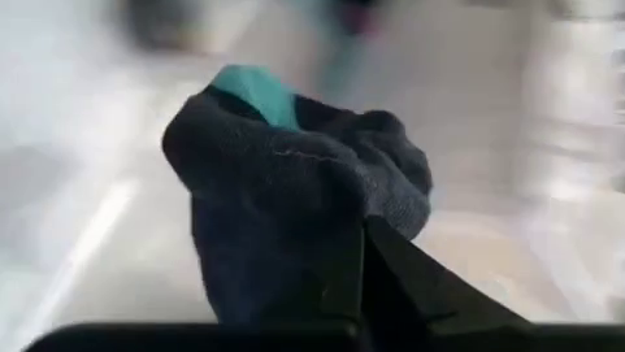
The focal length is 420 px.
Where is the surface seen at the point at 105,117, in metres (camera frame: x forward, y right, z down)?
(0.280, -0.136, -0.039)

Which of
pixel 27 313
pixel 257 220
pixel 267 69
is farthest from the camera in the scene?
pixel 267 69

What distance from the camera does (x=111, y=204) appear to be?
0.283 metres

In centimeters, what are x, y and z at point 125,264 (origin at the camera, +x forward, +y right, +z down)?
(28.9, -12.6, 5.9)

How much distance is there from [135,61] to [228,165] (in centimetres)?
20.5

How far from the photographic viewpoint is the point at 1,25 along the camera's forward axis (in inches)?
9.53

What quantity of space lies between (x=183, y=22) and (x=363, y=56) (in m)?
0.187

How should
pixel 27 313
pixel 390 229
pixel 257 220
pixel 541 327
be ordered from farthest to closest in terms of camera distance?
pixel 27 313
pixel 257 220
pixel 390 229
pixel 541 327

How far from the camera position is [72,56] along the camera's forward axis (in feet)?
0.875

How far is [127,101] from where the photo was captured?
0.290m

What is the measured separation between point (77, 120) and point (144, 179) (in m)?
0.058

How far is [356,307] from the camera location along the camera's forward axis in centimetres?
6.1

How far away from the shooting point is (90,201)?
0.274 metres

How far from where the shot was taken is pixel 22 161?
0.817 ft

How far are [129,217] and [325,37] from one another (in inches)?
10.04

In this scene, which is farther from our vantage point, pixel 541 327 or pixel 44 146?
pixel 44 146

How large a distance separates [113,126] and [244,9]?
0.151 m

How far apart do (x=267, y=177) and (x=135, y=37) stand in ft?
0.731

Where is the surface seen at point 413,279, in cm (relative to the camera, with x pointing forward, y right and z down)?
(6.9, 1.7, 1.7)

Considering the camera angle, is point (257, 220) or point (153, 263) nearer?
point (257, 220)

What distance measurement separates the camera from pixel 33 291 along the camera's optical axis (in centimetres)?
25.3

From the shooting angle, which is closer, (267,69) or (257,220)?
(257,220)

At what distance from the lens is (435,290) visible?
65 mm
